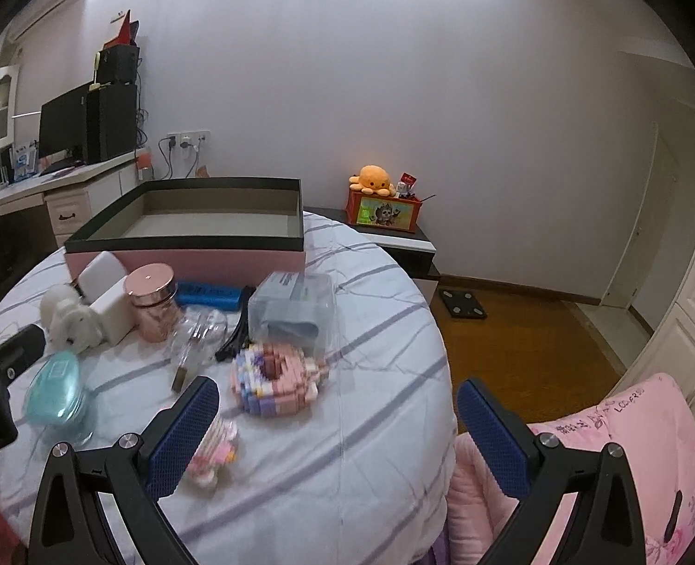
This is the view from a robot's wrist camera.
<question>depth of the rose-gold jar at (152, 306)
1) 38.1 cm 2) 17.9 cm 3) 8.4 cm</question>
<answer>2</answer>
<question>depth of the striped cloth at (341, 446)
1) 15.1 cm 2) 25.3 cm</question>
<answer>1</answer>
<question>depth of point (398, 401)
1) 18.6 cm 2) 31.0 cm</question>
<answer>1</answer>
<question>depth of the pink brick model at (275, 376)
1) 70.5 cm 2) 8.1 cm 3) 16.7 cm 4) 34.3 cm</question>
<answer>3</answer>
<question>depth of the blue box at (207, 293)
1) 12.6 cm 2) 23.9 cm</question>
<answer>2</answer>
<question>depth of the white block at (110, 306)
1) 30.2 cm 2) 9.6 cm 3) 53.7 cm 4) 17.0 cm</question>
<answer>4</answer>
